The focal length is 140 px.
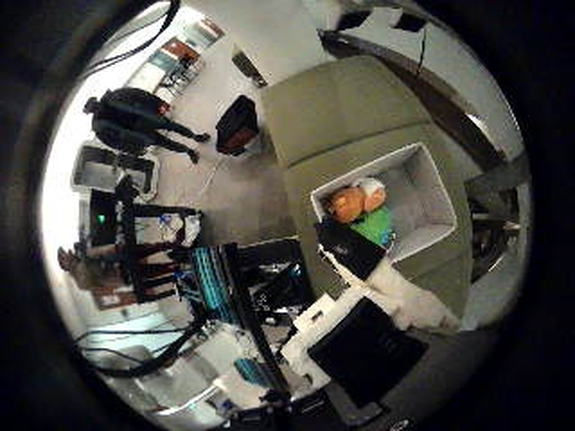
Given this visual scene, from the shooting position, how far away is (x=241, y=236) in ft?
4.028

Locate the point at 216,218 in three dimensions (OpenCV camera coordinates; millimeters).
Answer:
(-741, 64, 1382)

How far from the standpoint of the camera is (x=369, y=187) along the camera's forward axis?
34.0 centimetres

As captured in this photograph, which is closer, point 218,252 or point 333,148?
point 218,252

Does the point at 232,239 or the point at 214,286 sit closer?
the point at 214,286

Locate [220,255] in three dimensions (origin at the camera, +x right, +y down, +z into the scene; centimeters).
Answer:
(-17.0, 11.6, 32.8)

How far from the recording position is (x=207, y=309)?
1.137 ft

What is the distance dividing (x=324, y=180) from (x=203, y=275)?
53.2 cm

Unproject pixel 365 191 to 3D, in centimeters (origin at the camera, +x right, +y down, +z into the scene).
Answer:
(22.7, -5.9, 34.2)

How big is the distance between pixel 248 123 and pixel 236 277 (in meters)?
1.001

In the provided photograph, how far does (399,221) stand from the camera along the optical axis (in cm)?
36.5

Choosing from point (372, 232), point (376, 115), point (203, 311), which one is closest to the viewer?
point (372, 232)

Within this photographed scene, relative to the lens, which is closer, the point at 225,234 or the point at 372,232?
the point at 372,232

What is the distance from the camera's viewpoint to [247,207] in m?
1.217

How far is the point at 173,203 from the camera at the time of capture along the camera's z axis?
1881 mm

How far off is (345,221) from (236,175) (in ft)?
3.934

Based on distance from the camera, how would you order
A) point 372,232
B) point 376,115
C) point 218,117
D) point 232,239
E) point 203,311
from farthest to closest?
point 218,117
point 232,239
point 203,311
point 376,115
point 372,232

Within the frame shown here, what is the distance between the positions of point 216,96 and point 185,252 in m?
2.401

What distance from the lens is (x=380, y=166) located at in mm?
311

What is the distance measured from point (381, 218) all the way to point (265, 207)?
3.048ft

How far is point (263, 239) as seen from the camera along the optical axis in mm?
1135

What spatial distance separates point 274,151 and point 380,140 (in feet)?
2.928

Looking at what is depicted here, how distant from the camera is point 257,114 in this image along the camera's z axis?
1233 millimetres
